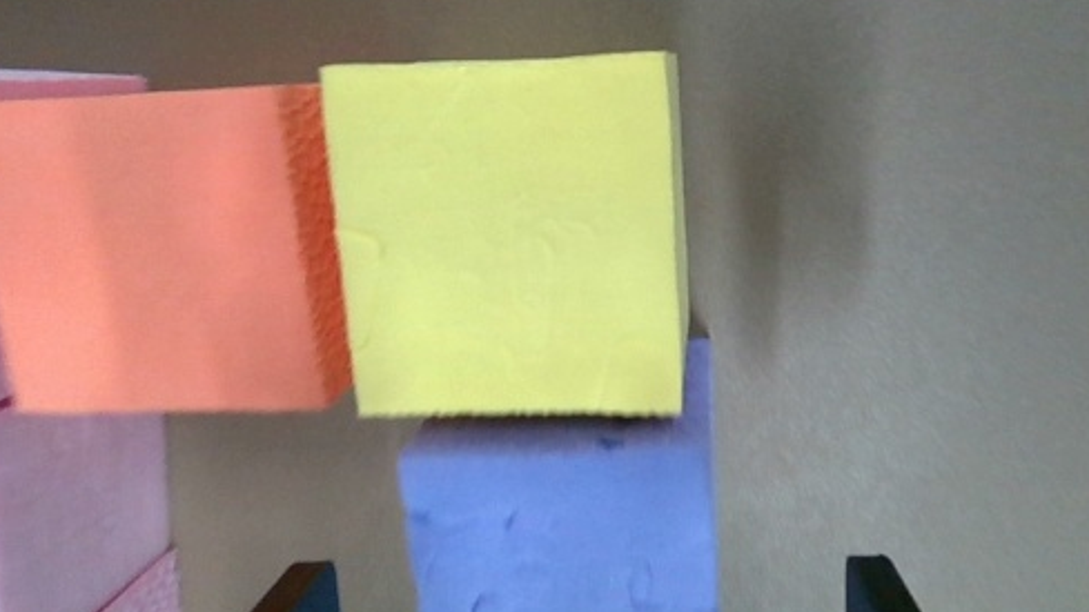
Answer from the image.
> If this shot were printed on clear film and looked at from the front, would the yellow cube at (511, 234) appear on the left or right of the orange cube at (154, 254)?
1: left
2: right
2
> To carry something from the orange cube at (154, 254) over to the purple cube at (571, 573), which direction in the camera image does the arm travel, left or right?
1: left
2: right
2
